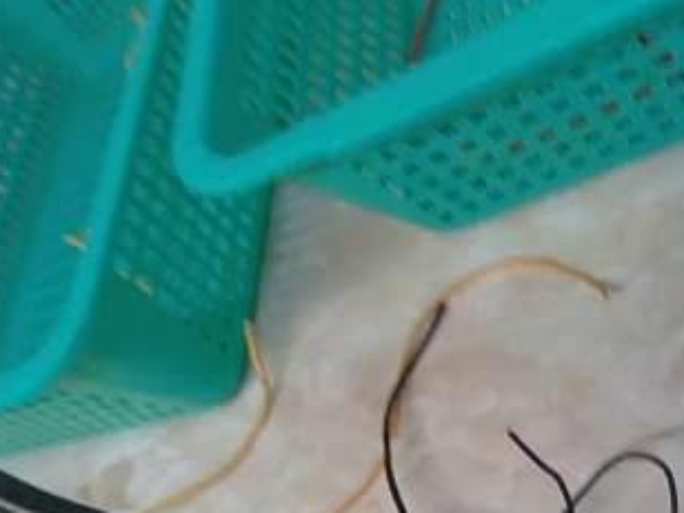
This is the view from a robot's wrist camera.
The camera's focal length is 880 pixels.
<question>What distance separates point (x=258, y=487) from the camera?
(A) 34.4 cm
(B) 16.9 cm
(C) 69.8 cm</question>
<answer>(A) 34.4 cm</answer>
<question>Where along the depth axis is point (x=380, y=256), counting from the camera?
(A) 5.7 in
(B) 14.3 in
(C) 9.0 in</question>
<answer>(B) 14.3 in</answer>
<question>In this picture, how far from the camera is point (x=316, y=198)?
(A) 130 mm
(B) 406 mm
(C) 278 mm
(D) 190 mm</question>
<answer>(B) 406 mm</answer>
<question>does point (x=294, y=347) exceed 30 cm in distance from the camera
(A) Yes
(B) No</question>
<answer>(A) Yes</answer>
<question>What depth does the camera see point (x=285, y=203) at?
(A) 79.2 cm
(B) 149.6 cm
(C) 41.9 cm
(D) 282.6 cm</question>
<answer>(C) 41.9 cm</answer>
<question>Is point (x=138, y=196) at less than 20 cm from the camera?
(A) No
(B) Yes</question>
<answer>(A) No</answer>
